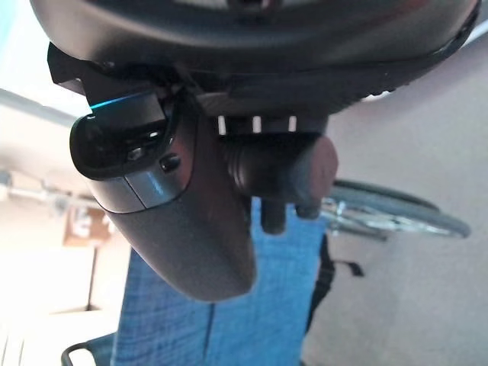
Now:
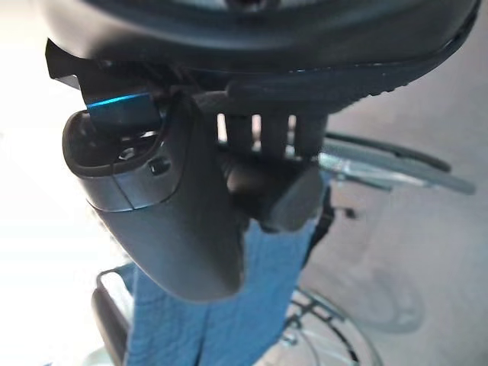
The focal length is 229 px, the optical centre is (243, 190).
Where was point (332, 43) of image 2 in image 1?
on the gripper
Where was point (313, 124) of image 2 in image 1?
on the gripper
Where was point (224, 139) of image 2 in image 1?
hidden
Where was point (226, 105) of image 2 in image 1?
on the gripper
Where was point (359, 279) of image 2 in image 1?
[371, 349]
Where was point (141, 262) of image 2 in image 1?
on the gripper
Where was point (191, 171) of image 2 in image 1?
on the gripper
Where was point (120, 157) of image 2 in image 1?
on the gripper
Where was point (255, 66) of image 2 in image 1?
on the gripper
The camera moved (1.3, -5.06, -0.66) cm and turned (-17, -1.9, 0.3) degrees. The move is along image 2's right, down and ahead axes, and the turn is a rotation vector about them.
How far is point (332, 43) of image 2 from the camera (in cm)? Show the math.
In image 1: it moves with the camera, so can't triangulate
Depth by eye ≈ 4.6 cm
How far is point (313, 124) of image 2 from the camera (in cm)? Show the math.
In image 1: it moves with the camera, so can't triangulate
Depth by eye ≈ 11.0 cm
